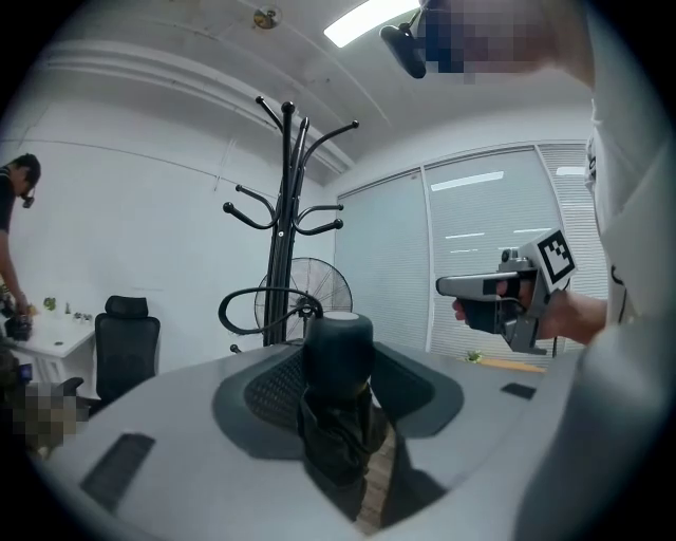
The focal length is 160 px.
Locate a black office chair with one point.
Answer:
(126, 343)

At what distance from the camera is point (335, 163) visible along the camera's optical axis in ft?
5.96

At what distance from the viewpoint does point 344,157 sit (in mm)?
1735

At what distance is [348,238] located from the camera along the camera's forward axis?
1.82 m

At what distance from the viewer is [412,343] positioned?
1.23 m

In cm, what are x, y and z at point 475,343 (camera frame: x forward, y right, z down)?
(89.9, 102.4, 56.3)

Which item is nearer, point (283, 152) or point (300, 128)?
point (283, 152)

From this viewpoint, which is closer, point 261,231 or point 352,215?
point 261,231

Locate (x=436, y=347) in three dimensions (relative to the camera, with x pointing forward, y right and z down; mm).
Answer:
(1089, 797, 637)

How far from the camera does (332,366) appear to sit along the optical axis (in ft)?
0.28

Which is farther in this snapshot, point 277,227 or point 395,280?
point 395,280

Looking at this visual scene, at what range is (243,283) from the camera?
4.573ft

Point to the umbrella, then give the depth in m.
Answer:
[338,348], 0.082 m

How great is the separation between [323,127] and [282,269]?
98.04 inches

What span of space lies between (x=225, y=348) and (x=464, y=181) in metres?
2.59

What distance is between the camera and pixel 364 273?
5.308ft

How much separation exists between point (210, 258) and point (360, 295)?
4.821 feet

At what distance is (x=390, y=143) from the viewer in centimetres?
155.4

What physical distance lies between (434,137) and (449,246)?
1178 mm
